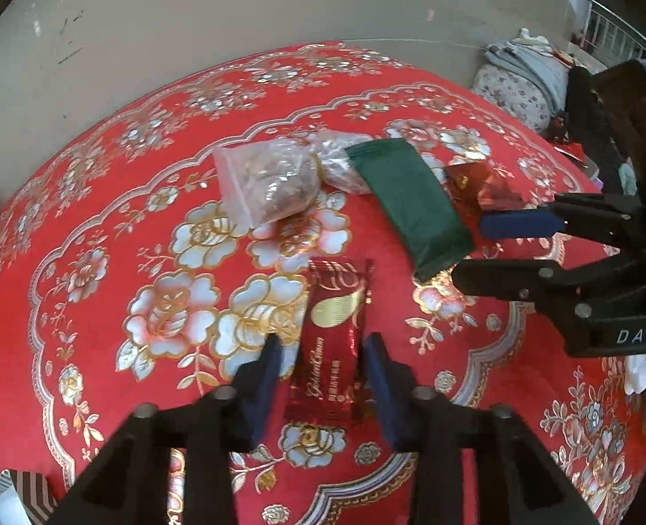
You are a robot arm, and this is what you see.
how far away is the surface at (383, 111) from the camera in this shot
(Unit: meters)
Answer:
0.257 m
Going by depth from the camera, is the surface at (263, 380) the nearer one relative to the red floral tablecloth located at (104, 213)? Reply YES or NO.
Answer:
YES
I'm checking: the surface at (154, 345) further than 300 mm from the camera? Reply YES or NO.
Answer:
NO
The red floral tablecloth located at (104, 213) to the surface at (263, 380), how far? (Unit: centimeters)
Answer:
21.2 cm
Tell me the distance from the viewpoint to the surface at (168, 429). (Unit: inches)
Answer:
2.4 in
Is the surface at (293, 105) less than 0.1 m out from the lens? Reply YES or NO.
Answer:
NO
